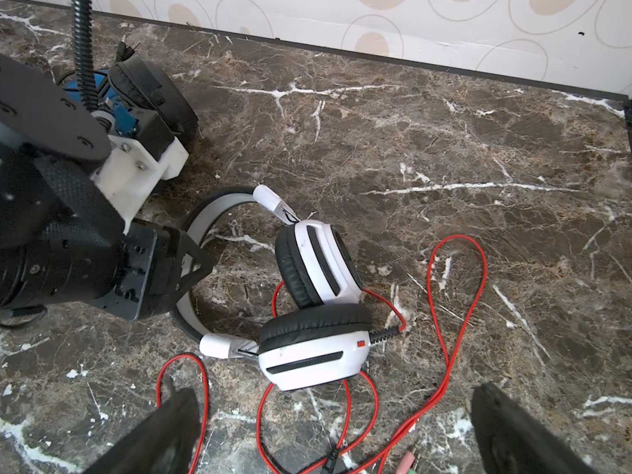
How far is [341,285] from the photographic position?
232mm

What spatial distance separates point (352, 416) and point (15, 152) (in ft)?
0.960

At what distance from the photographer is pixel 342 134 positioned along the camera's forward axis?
39.2cm

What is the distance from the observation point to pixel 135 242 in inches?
8.56

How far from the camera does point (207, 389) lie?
0.963 feet

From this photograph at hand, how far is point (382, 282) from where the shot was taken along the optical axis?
31.7cm

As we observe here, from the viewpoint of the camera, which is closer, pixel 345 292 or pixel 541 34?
pixel 345 292

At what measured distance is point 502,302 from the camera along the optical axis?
0.298 meters

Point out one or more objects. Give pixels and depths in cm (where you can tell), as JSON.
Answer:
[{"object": "table", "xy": [479, 134], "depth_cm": 37.5}, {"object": "black headset", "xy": [148, 86], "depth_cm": 31.9}, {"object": "red cable", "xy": [481, 277]}, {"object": "white headset", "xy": [309, 352], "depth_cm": 20.7}]

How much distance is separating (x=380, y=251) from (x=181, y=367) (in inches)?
9.58

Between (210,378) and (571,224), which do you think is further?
(571,224)

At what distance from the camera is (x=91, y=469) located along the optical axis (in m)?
0.065

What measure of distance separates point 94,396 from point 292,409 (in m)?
0.202

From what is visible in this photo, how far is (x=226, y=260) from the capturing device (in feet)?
1.122

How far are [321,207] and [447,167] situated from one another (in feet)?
0.573

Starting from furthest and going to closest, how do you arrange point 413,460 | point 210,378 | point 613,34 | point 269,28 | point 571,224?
point 269,28, point 613,34, point 571,224, point 210,378, point 413,460

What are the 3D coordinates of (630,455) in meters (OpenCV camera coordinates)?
(0.295, 0.192, 0.241)

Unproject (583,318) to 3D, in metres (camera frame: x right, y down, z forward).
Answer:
(0.290, 0.083, 0.284)
